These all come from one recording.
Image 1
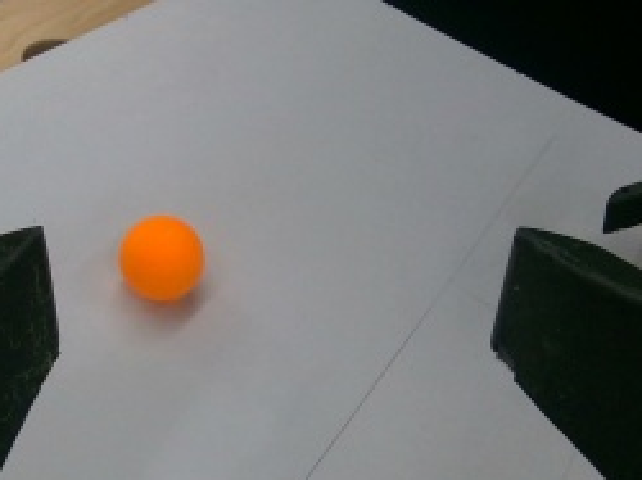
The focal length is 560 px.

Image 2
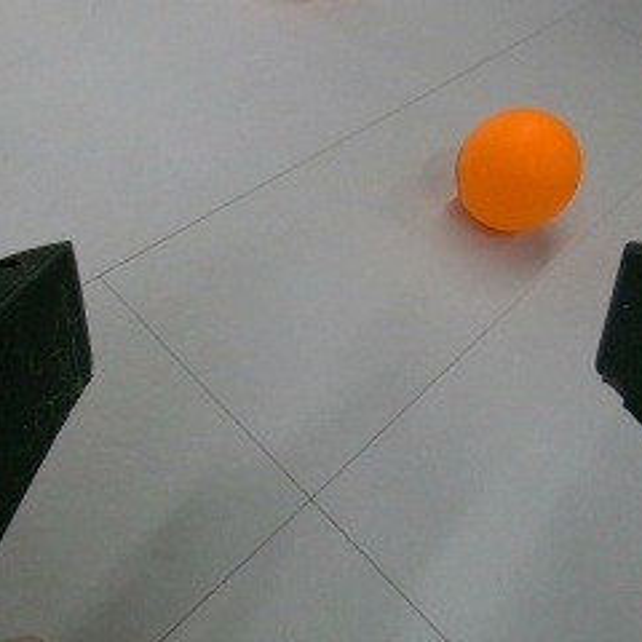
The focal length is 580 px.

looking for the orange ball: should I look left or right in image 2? Right.
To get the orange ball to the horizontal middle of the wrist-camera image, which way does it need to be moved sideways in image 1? Right.
